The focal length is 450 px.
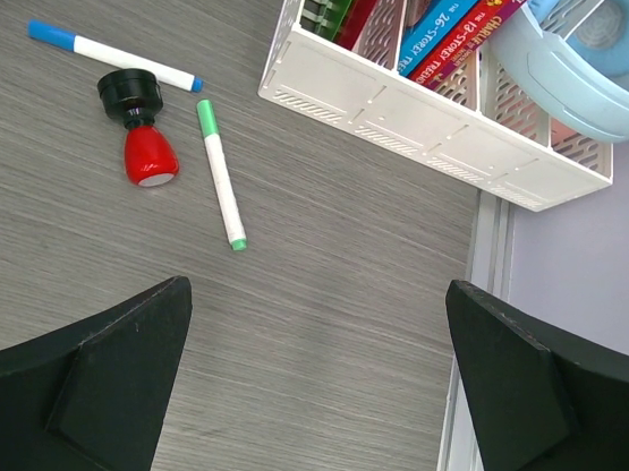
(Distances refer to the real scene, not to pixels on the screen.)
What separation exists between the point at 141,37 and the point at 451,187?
0.310 m

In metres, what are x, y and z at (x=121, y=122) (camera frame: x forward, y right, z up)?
(0.332, -0.143, 0.084)

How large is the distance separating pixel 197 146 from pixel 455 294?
0.873ft

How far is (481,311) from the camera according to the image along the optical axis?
11.6cm

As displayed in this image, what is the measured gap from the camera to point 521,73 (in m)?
0.341

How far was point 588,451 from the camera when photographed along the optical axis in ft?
0.225

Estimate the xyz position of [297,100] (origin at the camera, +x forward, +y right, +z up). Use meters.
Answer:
(0.378, -0.014, 0.115)

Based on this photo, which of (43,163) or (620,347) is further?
(620,347)

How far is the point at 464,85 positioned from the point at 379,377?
10.17 inches

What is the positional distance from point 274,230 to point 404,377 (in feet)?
0.538

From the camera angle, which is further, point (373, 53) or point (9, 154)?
point (373, 53)

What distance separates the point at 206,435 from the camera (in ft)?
0.991

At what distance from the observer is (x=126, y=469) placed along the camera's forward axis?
0.104 meters

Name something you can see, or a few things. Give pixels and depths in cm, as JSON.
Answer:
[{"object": "rack", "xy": [436, 121], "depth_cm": 36.7}]

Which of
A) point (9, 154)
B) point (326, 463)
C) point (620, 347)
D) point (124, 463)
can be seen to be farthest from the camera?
point (620, 347)

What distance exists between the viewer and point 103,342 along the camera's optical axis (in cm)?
9.3

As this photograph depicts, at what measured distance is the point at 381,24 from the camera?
361 mm

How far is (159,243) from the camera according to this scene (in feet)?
1.053
